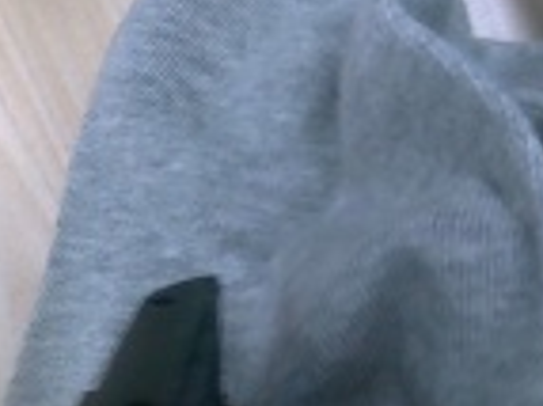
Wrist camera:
Operator: What depth would a depth sensor at the camera report for the grey sock near (355, 309)?
Robot: approx. 10.7 cm
Operator: Find the distance between pixel (195, 146) and the camera.
Robot: approx. 14.5 cm
Operator: Pixel (55, 350) or pixel (153, 354): which one is farther away from the camera?
Robot: pixel (55, 350)
Operator: I'm checking: pixel (199, 9) further than 7 cm from the camera? Reply YES or NO.
Robot: YES
Operator: Which one is farther, camera-wise: pixel (233, 286) or pixel (32, 267)?
Robot: pixel (32, 267)
